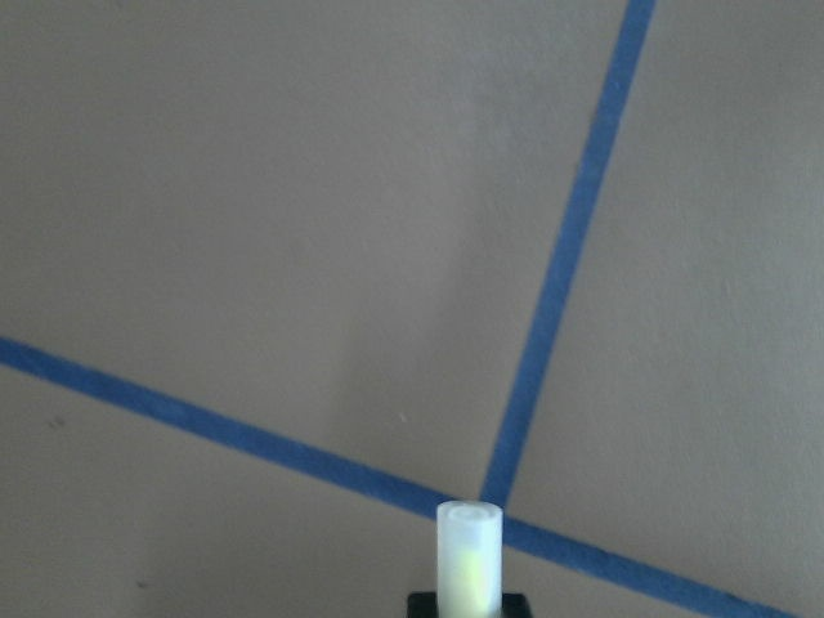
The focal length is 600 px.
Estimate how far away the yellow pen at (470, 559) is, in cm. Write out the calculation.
Real size: about 1.6 cm
Edges: (437, 559), (501, 559)
Apparent size = 501 - 437 = 64 px
Distance = focal length * real size / apparent size = 600 * 1.6 / 64 = 15.0 cm
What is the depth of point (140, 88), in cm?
23.3
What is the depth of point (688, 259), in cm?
21.8
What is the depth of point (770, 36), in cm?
22.6
